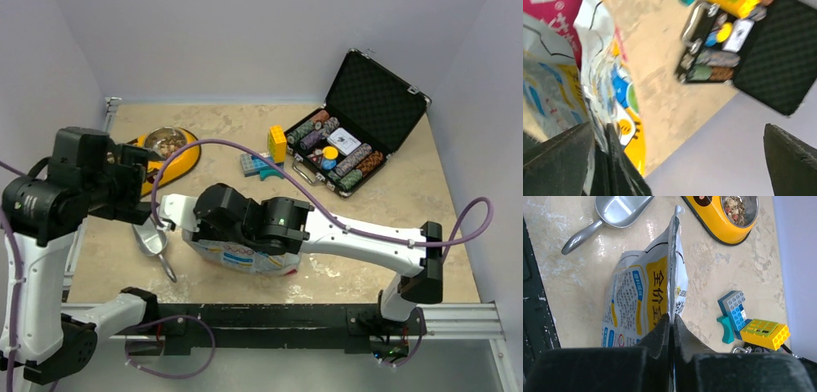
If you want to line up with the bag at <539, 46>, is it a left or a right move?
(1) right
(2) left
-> 2
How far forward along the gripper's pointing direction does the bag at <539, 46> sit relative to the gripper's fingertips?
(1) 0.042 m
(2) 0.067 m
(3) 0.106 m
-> 3
